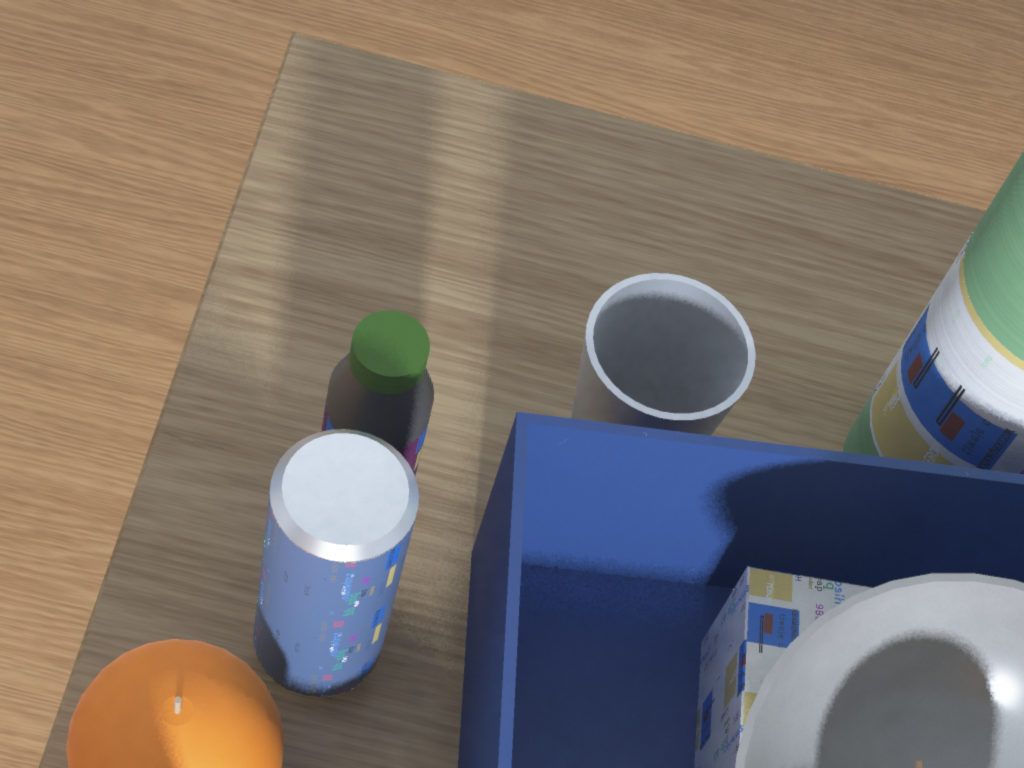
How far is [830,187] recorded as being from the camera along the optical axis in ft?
3.152

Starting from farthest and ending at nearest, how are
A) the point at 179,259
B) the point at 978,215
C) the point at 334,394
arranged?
the point at 179,259, the point at 978,215, the point at 334,394

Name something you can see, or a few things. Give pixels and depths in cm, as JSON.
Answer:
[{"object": "can", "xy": [332, 560], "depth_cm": 66.7}]

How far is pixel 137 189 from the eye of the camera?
6.048 feet

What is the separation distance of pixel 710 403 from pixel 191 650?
24.4 centimetres

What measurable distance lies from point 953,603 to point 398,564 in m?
0.201

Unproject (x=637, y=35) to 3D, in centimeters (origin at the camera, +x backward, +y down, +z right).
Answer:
(-205.1, -37.3, 13.4)

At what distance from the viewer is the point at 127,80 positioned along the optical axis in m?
1.910

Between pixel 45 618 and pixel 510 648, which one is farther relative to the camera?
pixel 45 618

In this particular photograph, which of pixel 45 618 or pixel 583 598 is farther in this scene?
pixel 45 618

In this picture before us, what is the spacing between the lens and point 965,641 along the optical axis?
70.2 centimetres

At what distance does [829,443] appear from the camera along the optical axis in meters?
0.881

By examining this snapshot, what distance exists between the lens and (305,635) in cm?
72.4

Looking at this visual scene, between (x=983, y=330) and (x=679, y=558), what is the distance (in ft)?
0.533

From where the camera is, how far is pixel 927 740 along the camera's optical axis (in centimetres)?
70.9

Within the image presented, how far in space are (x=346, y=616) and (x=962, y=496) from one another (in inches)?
9.67

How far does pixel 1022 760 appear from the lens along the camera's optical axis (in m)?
0.709

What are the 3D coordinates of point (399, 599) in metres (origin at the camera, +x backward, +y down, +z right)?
(-0.806, 0.091, -0.047)
